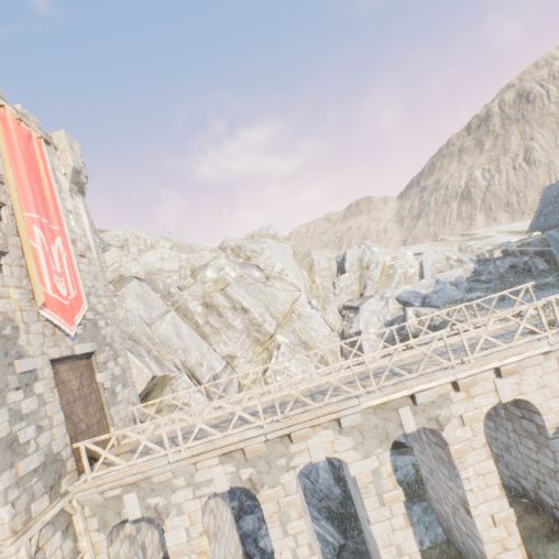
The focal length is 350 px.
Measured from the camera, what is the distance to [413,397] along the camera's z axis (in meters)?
11.1

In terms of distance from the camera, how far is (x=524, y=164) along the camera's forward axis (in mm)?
80890

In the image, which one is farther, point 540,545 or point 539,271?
point 539,271

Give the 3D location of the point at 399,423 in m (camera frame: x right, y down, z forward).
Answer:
(3.68, 4.43, 10.99)

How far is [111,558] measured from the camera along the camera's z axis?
1046 centimetres

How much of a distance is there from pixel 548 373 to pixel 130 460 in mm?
13638

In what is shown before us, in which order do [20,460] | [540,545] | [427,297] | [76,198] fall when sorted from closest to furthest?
[20,460] < [540,545] < [76,198] < [427,297]

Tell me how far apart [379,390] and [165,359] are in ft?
46.4

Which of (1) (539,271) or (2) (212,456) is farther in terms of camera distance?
(1) (539,271)

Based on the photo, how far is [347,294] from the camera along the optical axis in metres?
32.5

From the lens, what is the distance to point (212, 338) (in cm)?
2601

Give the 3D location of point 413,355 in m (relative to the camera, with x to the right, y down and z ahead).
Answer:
(5.31, 3.08, 14.35)

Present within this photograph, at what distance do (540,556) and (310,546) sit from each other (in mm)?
7263

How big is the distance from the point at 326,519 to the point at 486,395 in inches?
445

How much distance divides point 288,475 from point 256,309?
691 inches

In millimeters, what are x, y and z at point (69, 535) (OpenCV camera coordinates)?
(-6074, 7411, 9795)

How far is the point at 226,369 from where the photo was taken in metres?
24.1

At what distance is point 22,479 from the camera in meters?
8.75

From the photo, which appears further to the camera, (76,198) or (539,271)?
(539,271)

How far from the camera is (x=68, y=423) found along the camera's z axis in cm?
1154

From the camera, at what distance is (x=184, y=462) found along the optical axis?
10.4 metres

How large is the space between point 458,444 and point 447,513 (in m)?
4.17

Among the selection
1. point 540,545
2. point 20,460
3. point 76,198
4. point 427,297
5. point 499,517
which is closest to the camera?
point 20,460
